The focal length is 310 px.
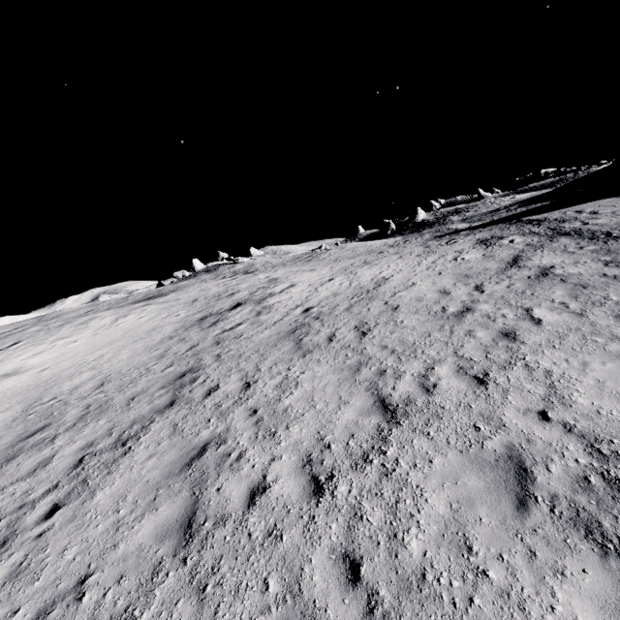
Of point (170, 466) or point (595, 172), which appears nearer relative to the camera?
point (170, 466)

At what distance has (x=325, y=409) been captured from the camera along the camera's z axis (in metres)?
6.98

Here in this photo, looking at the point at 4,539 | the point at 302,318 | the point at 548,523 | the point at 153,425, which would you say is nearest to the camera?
the point at 548,523

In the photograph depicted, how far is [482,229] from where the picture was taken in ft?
82.6

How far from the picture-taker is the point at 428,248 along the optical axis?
72.1 feet

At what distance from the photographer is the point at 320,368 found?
8758 mm

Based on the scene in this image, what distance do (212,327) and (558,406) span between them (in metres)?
12.6

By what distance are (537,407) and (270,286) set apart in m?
17.6

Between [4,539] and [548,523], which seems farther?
[4,539]

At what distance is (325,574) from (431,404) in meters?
3.64

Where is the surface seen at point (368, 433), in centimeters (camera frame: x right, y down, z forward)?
(113, 239, 599)

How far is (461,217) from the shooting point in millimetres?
49688

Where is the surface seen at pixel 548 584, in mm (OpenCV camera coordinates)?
(2573, 2959, 3340)

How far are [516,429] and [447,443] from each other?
1.20 meters

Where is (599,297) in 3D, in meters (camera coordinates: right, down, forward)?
(8.29, -0.35, 8.89)

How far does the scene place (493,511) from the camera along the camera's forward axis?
415 cm

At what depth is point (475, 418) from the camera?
5.75 m

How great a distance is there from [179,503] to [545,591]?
5.27 meters

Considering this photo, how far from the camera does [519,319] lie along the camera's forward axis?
8781mm

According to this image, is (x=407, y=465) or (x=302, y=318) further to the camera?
(x=302, y=318)

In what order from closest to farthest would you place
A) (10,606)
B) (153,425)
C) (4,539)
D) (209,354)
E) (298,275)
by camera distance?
(10,606) → (4,539) → (153,425) → (209,354) → (298,275)

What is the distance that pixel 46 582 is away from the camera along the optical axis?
4633 millimetres

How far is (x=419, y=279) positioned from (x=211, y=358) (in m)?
9.87
